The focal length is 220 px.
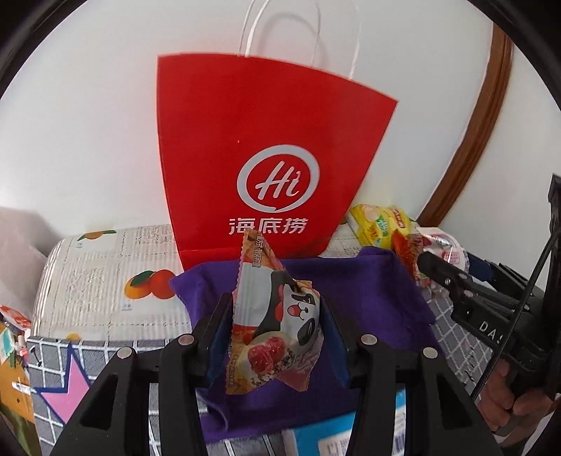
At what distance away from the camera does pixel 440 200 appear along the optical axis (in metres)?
0.508

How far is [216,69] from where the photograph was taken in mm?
111

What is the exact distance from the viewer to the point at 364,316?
0.288 m

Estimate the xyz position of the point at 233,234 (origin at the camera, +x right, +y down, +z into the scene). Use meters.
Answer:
(-0.051, -0.010, 0.254)

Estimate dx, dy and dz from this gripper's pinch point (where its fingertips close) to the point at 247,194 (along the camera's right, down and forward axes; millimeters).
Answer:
(-28, -84, 80)

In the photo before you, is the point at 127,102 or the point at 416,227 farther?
the point at 416,227

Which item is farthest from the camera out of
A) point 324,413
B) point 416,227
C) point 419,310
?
point 416,227

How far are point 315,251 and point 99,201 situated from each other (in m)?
0.365

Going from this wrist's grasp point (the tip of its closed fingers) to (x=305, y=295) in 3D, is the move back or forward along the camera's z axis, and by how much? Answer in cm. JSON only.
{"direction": "back", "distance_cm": 2.6}

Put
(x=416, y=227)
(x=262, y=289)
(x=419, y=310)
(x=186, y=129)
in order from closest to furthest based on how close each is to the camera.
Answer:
(x=262, y=289) → (x=186, y=129) → (x=419, y=310) → (x=416, y=227)

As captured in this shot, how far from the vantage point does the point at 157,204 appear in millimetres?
309

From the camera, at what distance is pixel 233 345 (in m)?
0.081

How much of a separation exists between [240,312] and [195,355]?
0.087 ft

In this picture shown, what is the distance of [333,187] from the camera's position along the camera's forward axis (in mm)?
231

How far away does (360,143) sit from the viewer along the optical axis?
0.631 feet

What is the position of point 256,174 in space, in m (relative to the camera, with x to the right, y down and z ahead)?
(-0.018, -0.064, 0.193)

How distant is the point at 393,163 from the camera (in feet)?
1.303

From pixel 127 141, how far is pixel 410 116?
1.600 ft

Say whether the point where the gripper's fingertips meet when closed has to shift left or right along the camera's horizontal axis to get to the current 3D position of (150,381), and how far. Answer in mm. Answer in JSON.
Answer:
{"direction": "left", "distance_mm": 48}

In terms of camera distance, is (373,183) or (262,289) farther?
(373,183)

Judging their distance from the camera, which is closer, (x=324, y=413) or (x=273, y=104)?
(x=273, y=104)

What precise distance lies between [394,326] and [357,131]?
280 millimetres

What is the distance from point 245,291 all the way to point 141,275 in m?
0.254

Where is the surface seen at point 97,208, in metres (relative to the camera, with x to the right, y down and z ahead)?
(-0.300, -0.059, 0.265)

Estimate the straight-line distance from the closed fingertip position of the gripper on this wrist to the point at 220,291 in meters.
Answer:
0.151

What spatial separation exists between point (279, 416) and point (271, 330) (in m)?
0.180

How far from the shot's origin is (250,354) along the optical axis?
7.8cm
